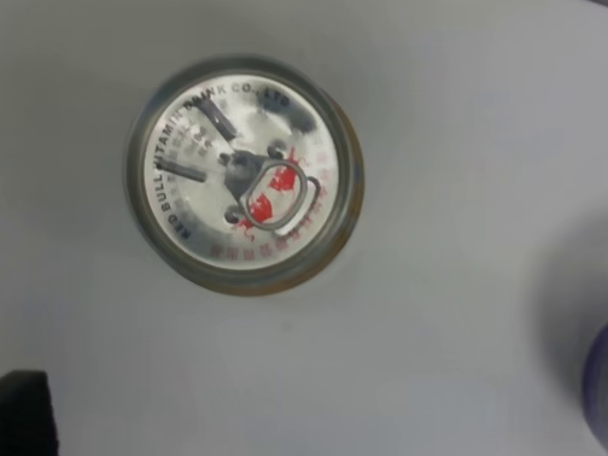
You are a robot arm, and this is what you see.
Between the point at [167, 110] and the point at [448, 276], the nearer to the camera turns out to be the point at [167, 110].
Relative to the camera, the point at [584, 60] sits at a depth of 28.5cm.
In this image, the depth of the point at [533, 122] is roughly 28.4cm.
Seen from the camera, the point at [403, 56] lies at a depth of 28.8cm.
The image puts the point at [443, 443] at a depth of 27.6cm.
